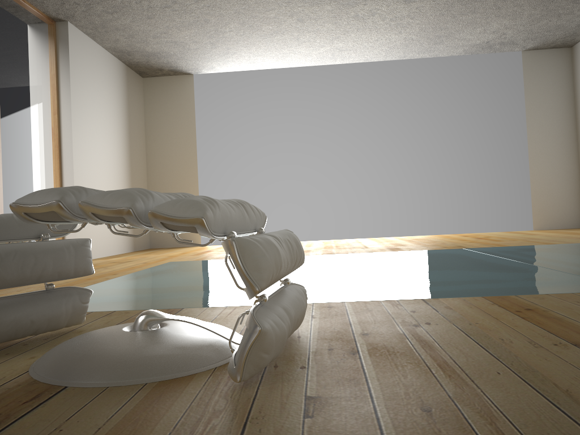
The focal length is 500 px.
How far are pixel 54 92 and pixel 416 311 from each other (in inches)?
182

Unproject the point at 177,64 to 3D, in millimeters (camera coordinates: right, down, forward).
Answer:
(-1499, -1835, 6695)

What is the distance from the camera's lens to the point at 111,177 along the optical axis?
19.5 ft

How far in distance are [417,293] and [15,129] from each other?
3863 millimetres

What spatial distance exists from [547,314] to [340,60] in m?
5.82

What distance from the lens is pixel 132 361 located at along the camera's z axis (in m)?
1.11

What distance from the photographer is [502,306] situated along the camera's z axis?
5.55 ft

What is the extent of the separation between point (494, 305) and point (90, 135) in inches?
191

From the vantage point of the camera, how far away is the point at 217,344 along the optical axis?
1236mm

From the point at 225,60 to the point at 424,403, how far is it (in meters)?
6.24

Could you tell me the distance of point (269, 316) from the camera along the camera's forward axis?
108 cm

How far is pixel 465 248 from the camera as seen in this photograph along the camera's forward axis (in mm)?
4272

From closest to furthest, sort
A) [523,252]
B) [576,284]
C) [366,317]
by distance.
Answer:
1. [366,317]
2. [576,284]
3. [523,252]

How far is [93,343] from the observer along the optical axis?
1217 millimetres

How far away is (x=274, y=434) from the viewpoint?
0.78m

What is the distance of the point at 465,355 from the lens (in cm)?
115

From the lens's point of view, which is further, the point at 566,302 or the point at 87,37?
the point at 87,37

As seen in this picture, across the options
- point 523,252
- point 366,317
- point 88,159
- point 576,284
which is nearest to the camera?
point 366,317

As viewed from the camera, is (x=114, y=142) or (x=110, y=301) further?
(x=114, y=142)

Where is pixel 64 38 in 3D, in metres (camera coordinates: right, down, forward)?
(-2.29, -1.67, 5.11)

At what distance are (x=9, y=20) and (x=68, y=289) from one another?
3734mm

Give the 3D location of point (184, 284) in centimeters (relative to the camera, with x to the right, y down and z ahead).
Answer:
(-57, 45, 274)

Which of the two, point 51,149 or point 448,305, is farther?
point 51,149
